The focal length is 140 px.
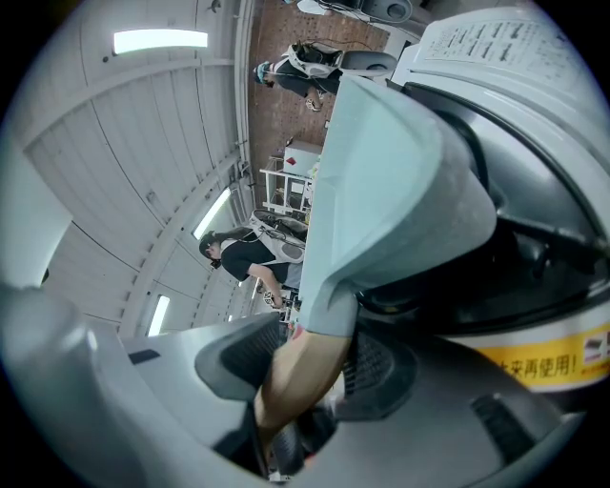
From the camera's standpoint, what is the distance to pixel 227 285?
427.8cm

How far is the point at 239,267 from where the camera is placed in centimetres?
89.7

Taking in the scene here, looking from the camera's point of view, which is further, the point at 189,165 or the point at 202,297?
the point at 202,297

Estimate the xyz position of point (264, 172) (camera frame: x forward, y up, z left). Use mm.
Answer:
(2722, 1509, 897)

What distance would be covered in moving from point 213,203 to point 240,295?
327.8 centimetres

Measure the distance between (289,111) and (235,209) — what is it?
268.5 centimetres

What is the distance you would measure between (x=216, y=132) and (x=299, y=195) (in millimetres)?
2298

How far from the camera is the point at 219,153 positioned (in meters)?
2.476

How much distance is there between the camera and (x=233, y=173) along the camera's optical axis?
3139 millimetres

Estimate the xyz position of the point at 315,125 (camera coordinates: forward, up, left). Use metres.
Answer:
(2.373, 2.378, -0.159)

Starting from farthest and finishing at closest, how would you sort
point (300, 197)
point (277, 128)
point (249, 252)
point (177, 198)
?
point (300, 197)
point (277, 128)
point (177, 198)
point (249, 252)

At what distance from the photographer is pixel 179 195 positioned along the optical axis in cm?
181.2

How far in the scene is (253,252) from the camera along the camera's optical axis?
91.4 cm

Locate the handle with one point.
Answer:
(300, 372)

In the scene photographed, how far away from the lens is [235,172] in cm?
310.4

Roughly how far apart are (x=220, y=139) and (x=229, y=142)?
349 mm

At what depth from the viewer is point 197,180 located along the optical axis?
6.983ft

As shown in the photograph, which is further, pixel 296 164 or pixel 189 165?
pixel 296 164
